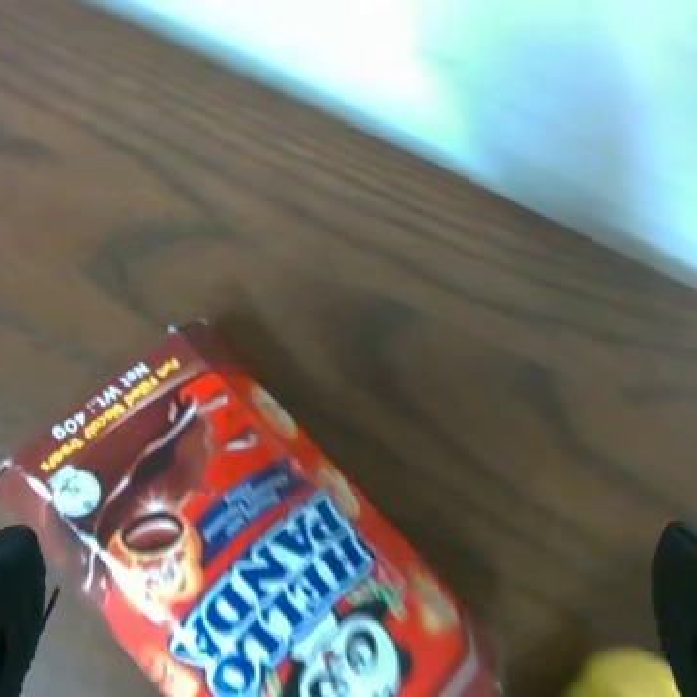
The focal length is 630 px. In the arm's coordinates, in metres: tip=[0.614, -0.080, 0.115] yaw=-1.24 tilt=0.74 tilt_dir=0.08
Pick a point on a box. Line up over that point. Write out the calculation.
Box: at (264, 591)
Going straight down, the gripper lands at: (273, 554)
Offset right in the picture ≈ -0.002 m
Offset up in the picture ≈ -0.009 m
Picture right, in the arm's axes = (cos(yaw), sin(yaw)) = (cos(-1.24), sin(-1.24)) = (0.325, -0.946)
Picture up, in the arm's axes = (-sin(yaw), cos(yaw)) = (0.946, 0.325)
Move = offset right · picture right + offset up · picture up = -0.002 · (0.325, -0.946) + (-0.009) · (0.946, 0.325) = (-0.009, -0.001) m
Target = tip + move = (0.614, -0.080) + (-0.009, -0.001) = (0.605, -0.081) m
Length of the move = √((-0.009)² + (-0.001)²) = 0.009 m
Lined up already (within 0.02 m)? 0.009 < 0.02, so yes
